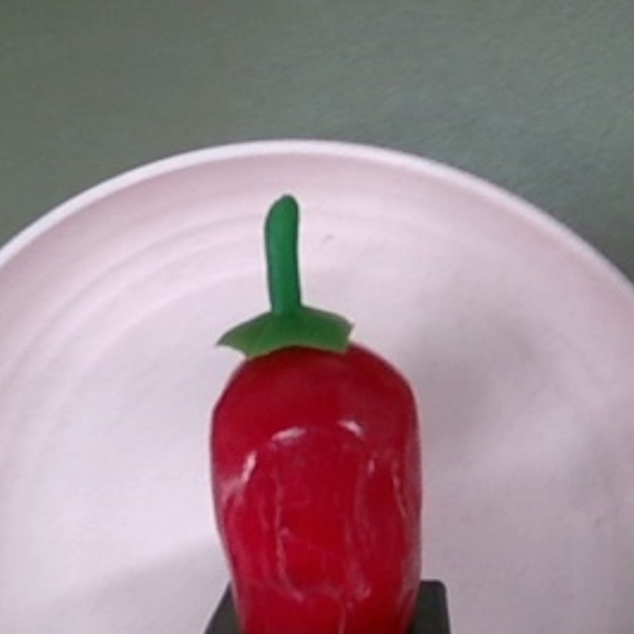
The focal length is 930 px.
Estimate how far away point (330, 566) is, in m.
0.125
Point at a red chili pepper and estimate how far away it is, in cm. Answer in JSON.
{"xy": [315, 513], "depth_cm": 12.5}
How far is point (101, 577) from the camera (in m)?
0.222
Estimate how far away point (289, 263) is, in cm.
14.8
